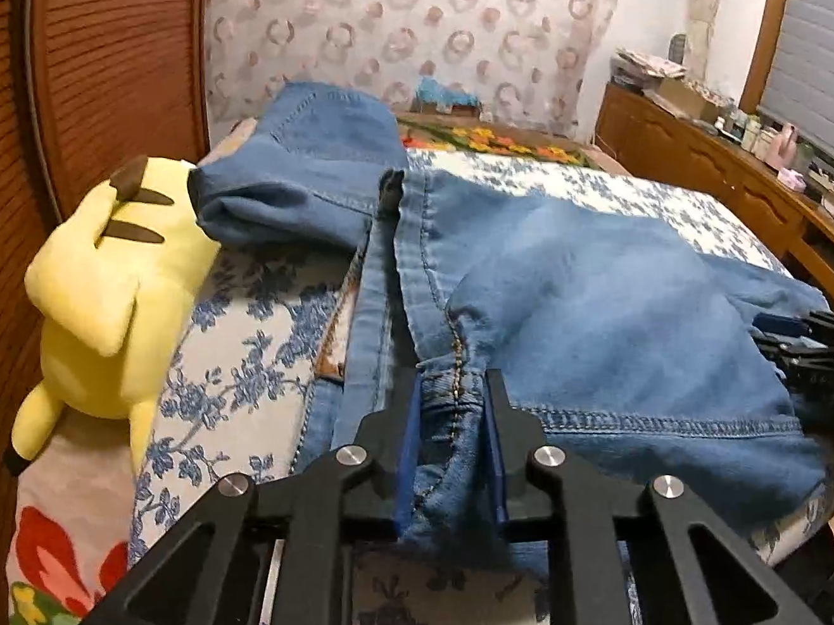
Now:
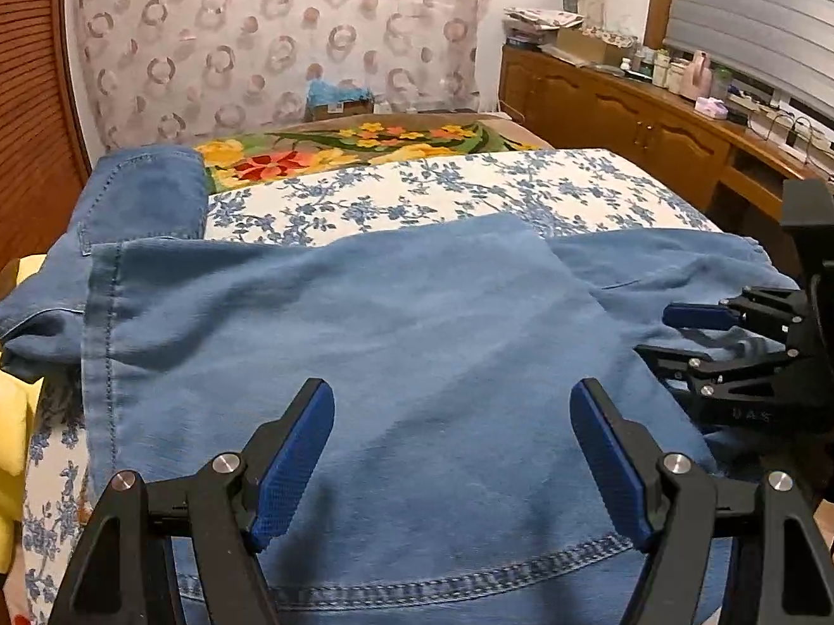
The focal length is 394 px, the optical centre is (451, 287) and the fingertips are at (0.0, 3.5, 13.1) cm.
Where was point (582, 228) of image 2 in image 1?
[700, 249]
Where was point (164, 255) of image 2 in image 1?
[460, 190]
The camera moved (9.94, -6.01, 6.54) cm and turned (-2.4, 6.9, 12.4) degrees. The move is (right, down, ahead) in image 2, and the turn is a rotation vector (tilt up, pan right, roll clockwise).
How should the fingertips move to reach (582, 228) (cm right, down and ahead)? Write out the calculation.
Match in image 1: (700, 249)
Lens distortion: too large to triangulate
Depth by eye ≈ 34.8 cm
Right of the camera ≈ 12.2 cm
Down from the camera ≈ -5.5 cm
From the fingertips = (right, down, depth) - fingertips = (12.2, -5.5, 34.8) - (0.0, 3.5, 13.1) = (12.2, -9.0, 21.7) cm
Between the fingers? no
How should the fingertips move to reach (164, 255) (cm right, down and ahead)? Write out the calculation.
Match in image 1: (460, 190)
Lens distortion: too large to triangulate
Depth by eye ≈ 16.9 cm
Right of the camera ≈ -15.3 cm
Down from the camera ≈ -1.7 cm
From the fingertips = (right, down, depth) - fingertips = (-15.3, -1.7, 16.9) - (0.0, 3.5, 13.1) = (-15.3, -5.2, 3.8) cm
Between the fingers? no
